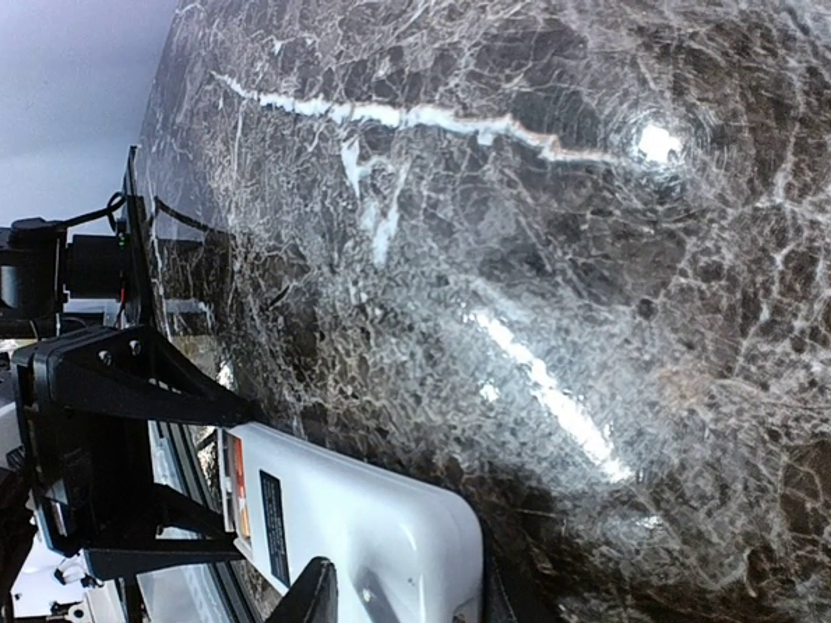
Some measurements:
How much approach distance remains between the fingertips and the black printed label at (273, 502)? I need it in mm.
about 37 mm
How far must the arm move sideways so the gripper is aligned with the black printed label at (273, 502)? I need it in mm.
42 mm left
